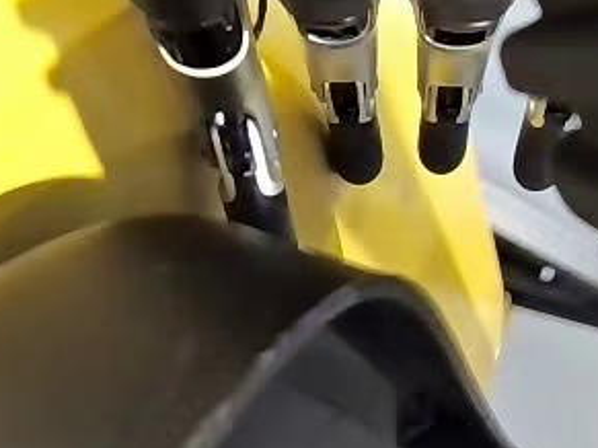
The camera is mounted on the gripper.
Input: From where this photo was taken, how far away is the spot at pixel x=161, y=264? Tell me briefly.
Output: Relative to the camera, the spot at pixel x=161, y=264 sits at a depth of 9.8 centimetres.
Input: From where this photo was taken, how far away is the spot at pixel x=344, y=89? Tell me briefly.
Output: Relative to the camera, the spot at pixel x=344, y=89 sits at a depth of 17.0 centimetres.
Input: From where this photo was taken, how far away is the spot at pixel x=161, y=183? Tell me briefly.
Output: Relative to the camera, the spot at pixel x=161, y=183 sits at a depth of 15.0 centimetres.
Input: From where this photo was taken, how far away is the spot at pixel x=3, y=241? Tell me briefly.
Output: Relative to the camera, the spot at pixel x=3, y=241 sits at a depth of 12.3 centimetres.
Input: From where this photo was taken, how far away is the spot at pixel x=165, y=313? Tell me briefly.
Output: Relative to the camera, the spot at pixel x=165, y=313 sits at a depth of 9.2 centimetres.
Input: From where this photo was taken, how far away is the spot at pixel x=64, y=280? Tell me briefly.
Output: Relative to the camera, the spot at pixel x=64, y=280 sits at a depth of 9.7 centimetres.
